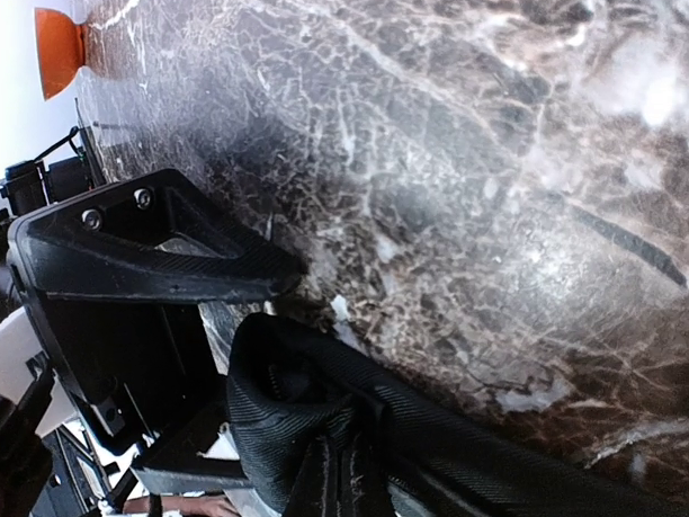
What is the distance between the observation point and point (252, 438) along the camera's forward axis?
0.300 feet

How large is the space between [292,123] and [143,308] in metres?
0.100

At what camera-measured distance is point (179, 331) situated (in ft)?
0.505

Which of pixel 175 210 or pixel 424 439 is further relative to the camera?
pixel 175 210

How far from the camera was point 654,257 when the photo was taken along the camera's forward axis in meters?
0.036

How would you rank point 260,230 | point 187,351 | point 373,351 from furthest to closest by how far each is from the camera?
point 187,351 > point 260,230 > point 373,351

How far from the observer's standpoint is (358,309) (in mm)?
86

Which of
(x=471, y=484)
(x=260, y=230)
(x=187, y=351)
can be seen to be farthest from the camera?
(x=187, y=351)

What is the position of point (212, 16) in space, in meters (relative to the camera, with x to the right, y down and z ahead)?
(-0.038, -0.070, 0.092)

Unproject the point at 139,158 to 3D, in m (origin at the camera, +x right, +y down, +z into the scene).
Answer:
(-0.127, -0.062, 0.209)

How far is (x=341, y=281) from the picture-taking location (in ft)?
0.286

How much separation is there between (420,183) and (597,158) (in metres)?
0.029

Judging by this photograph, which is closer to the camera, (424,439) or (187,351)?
(424,439)

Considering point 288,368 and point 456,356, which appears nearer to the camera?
point 456,356

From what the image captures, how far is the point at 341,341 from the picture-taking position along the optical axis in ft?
0.316

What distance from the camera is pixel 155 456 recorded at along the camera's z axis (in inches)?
5.04

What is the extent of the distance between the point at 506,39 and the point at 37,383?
162 millimetres

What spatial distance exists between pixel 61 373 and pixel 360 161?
131 millimetres

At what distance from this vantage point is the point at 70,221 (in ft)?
0.296

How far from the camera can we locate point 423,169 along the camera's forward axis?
0.194 feet

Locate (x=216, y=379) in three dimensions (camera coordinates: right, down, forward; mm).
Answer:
(-62, 59, 174)

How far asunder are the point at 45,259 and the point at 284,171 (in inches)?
2.83

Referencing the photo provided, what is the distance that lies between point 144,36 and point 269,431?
17.3 centimetres
